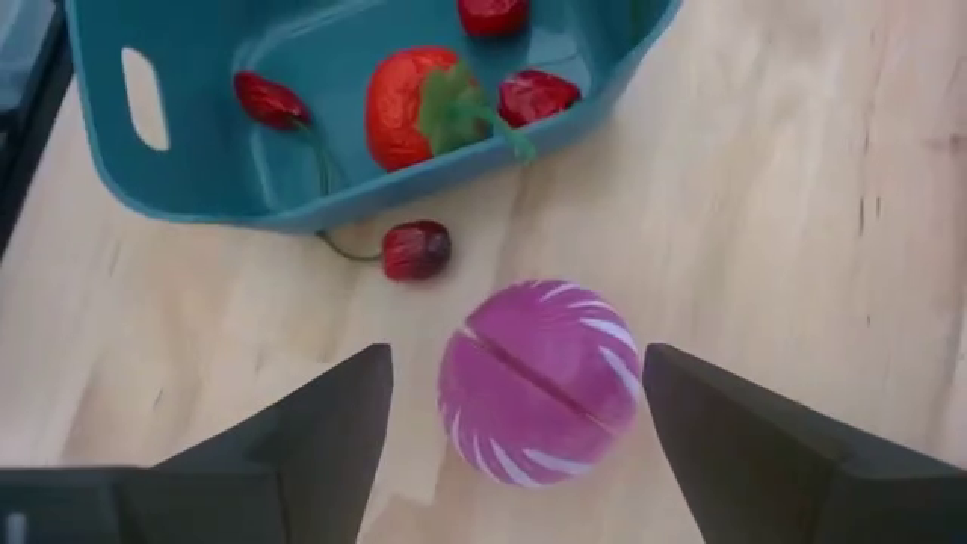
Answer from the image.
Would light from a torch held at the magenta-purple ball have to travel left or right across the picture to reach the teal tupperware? left
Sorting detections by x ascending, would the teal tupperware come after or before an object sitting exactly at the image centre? before
